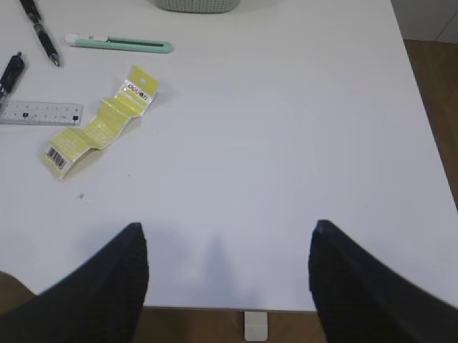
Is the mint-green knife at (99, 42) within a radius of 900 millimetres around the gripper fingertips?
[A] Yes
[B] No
A

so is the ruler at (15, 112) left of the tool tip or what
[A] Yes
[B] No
A

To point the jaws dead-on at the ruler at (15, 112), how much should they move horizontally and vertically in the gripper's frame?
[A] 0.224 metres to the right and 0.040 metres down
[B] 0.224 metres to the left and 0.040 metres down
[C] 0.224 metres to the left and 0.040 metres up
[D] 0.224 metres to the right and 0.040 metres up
B

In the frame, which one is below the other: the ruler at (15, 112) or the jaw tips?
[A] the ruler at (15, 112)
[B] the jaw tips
B

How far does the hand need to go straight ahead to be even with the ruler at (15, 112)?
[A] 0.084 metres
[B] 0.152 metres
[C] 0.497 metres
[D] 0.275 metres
D

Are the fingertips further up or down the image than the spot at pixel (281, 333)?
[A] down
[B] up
B

